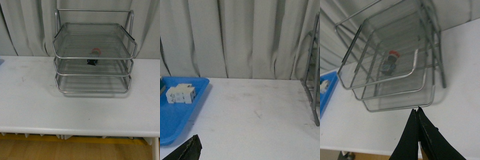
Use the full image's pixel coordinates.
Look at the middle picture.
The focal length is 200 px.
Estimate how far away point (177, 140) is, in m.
0.478
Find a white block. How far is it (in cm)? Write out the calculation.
Pixel: (181, 94)
Opposite edges: (166, 93), (195, 93)
Size in the image = 195 - 166 = 29 px
Physical size ≈ 8.7 cm
Depth = focal length · physical size / size in the image = 200 · 8.7 / 29 = 60.0 cm
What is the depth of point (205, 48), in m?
0.700
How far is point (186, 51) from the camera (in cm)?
70.6
